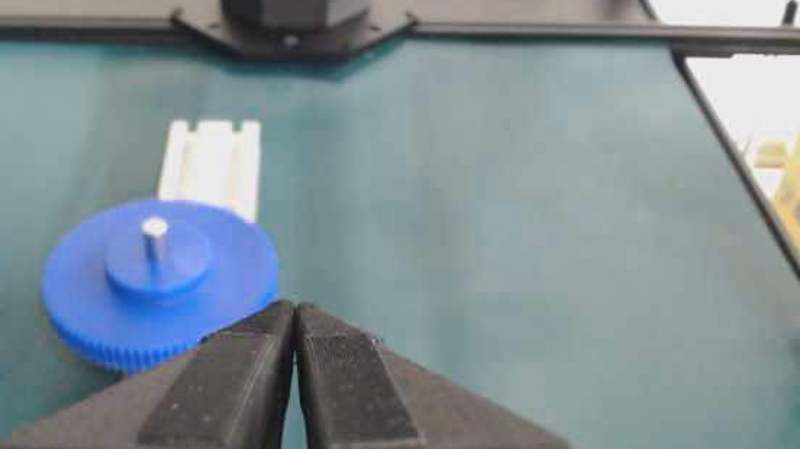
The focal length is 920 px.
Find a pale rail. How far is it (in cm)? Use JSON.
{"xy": [210, 167], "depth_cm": 61.3}
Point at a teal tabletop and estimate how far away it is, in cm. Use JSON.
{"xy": [512, 233], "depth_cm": 59.3}
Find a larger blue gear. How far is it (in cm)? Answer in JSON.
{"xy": [158, 283], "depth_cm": 44.7}
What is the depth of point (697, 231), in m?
0.602
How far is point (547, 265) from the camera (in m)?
0.568
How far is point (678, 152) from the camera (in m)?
0.680
